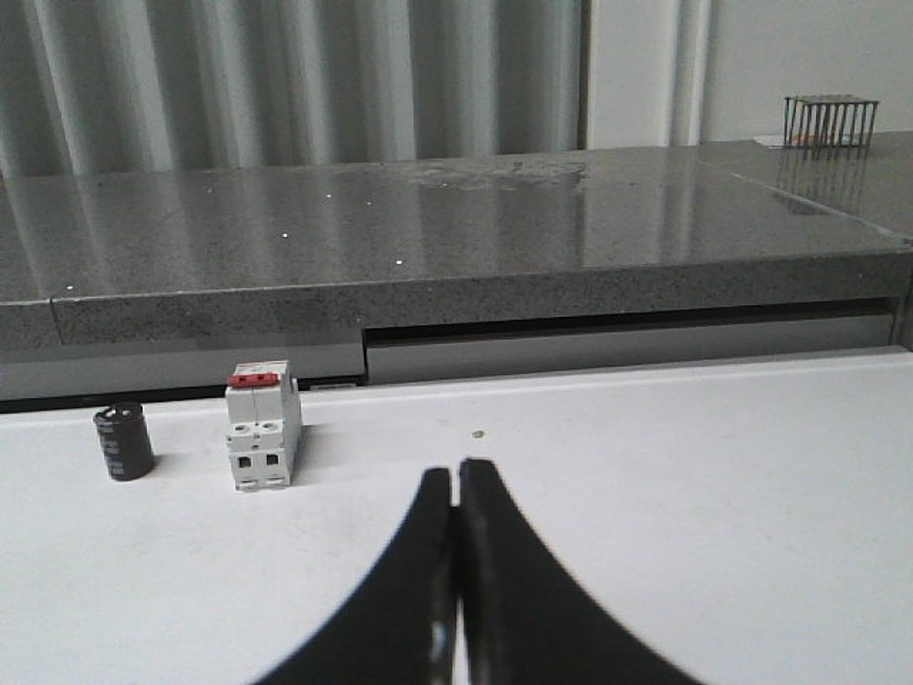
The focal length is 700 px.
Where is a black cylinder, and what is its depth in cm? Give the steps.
Position in the image: (119, 424)
Edges: (115, 403), (136, 477)
Size in pixels = √((136 − 115)² + (477 − 403)²) = 77 px
True size ≈ 5.2 cm
Depth = focal length × true size ÷ size in pixels = 700 × 5.2 ÷ 77 = 47.3 cm
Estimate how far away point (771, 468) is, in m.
0.467
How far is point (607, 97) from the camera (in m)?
1.089
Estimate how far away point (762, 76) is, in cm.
110.7
